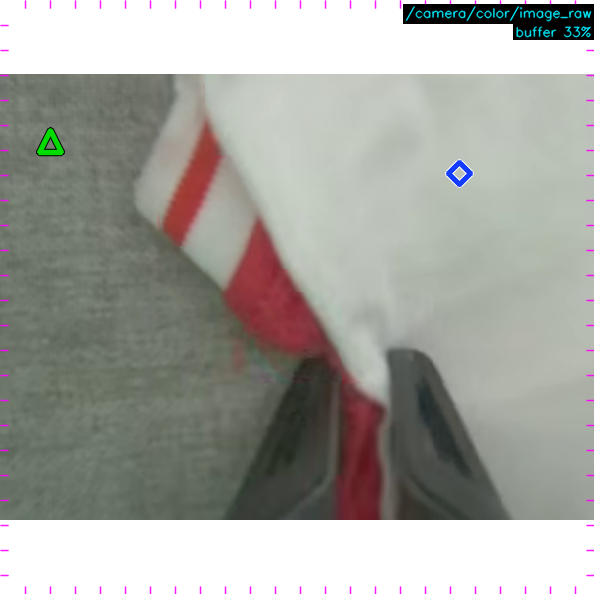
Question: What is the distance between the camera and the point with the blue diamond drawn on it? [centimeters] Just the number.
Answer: 9.2

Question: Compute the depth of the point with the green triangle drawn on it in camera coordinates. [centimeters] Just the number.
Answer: 9.2

